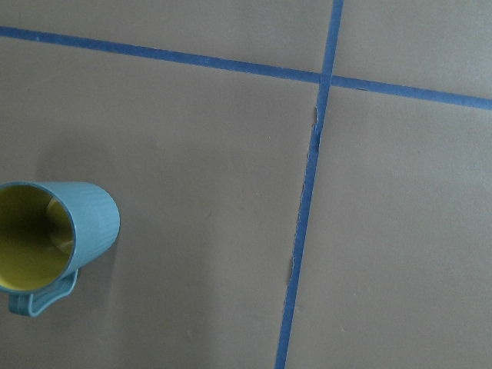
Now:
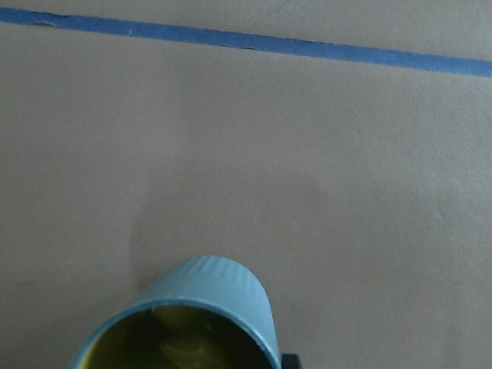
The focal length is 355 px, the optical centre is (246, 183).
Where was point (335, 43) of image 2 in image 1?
[170, 50]
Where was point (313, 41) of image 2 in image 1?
[155, 49]
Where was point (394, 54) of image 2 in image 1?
[208, 59]
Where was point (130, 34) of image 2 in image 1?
[37, 40]
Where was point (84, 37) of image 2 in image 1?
[9, 41]
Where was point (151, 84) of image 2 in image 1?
[50, 73]
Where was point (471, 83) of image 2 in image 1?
[257, 80]
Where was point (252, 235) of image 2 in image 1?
[112, 173]
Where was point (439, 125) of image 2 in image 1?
[234, 107]
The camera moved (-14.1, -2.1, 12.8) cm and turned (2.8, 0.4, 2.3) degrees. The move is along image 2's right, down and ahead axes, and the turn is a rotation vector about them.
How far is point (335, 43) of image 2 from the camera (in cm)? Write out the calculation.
In image 1: (170, 50)
Lens distortion: small
With the camera's turn undone = (170, 50) rotated by (-2.8, -0.4, -2.3) degrees = (164, 72)
Shift in x = 164 − 335 = -171 px
Pixels from centre = 164 − 246 = -82 px
Depth = (focal length × move right − pixels from centre × move ahead) ÷ shift = (355 × (-14.1) − (-82) × 12.8) ÷ (-171) = (-5005.5 − (-1049.6)) ÷ (-171) = -3955.9 ÷ (-171) = 23.1 cm
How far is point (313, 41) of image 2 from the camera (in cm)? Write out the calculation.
In image 1: (155, 49)
Lens distortion: small
With the camera's turn undone = (155, 49) rotated by (-2.8, -0.4, -2.3) degrees = (149, 72)
Shift in x = 149 − 313 = -164 px
Pixels from centre = 149 − 246 = -97 px
Depth = (focal length × move right − pixels from centre × move ahead) ÷ shift = (355 × (-14.1) − (-97) × 12.8) ÷ (-164) = (-5005.5 − (-1241.6)) ÷ (-164) = -3763.9 ÷ (-164) = 23.0 cm
